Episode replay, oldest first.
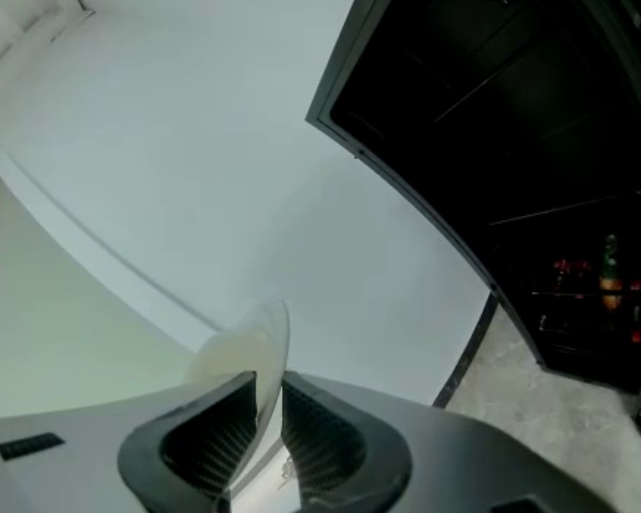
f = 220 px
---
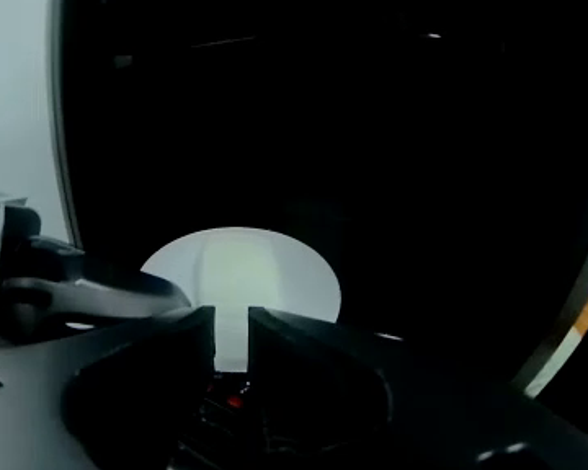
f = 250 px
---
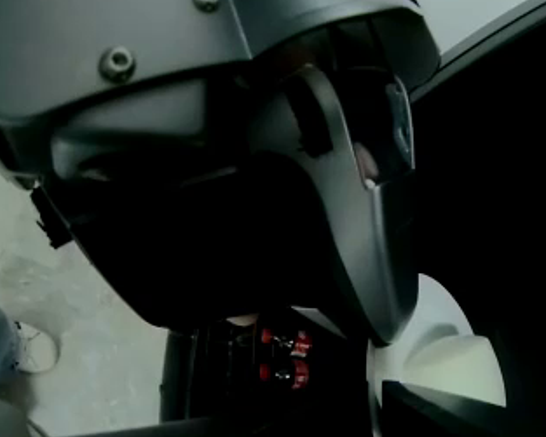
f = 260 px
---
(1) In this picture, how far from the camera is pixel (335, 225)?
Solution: 8.8 centimetres
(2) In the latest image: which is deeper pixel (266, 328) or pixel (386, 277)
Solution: Pixel (266, 328)
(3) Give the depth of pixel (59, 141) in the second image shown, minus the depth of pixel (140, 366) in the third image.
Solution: -45.0 centimetres
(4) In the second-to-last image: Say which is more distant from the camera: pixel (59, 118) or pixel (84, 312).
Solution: Pixel (59, 118)
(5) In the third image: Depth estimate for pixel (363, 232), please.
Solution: 8.5 centimetres
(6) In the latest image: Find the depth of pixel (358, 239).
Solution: 8.7 centimetres
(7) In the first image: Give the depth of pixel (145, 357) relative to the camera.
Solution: 49.3 centimetres
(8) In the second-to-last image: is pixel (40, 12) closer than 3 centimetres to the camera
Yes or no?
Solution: No
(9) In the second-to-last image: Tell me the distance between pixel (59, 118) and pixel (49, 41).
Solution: 7.0 centimetres
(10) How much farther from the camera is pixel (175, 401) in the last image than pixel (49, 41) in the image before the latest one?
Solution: 44.1 centimetres
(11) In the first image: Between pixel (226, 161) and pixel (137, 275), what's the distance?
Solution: 44.0 centimetres
